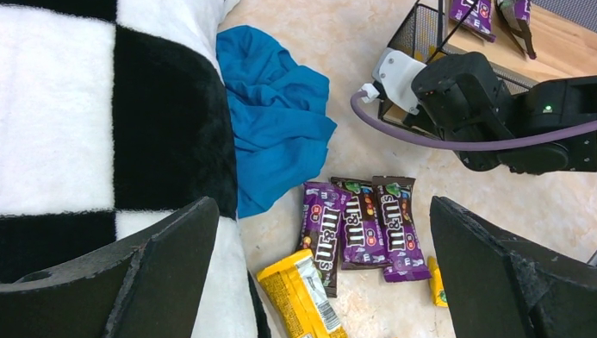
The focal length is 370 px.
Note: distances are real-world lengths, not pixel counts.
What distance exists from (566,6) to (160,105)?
54.7 centimetres

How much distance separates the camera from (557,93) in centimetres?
31.3

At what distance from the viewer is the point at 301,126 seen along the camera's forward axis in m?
0.451

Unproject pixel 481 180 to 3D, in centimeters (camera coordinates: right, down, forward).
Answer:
(28.5, 1.8, 56.0)

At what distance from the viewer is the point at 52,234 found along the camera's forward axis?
0.218 meters

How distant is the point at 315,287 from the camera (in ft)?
1.334

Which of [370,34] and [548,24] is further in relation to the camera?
[370,34]

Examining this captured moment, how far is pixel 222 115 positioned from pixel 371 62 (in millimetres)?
330

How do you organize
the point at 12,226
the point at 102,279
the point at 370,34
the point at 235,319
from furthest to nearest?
the point at 370,34, the point at 235,319, the point at 12,226, the point at 102,279

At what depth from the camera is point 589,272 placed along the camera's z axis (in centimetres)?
7.4

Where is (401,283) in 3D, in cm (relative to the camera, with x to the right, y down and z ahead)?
(13.0, 14.3, 46.2)

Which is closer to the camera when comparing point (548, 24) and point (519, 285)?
point (519, 285)

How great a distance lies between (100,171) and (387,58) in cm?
32.6

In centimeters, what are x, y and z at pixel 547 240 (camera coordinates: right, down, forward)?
(38.1, 10.9, 54.5)

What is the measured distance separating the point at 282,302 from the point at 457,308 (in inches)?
12.04

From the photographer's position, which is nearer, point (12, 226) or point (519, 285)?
point (519, 285)

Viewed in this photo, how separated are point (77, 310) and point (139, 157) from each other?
0.211 meters

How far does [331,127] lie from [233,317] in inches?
10.86

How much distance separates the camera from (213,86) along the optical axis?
1.135 feet

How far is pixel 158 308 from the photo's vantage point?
9.8cm

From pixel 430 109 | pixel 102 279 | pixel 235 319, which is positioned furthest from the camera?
pixel 430 109

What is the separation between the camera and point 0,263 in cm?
20.6

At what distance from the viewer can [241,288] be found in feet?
0.998
